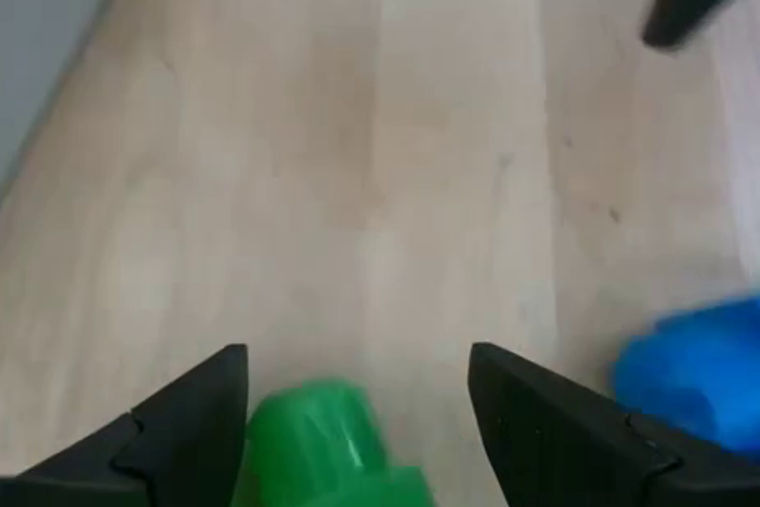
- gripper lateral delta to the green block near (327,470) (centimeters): left by 0.6
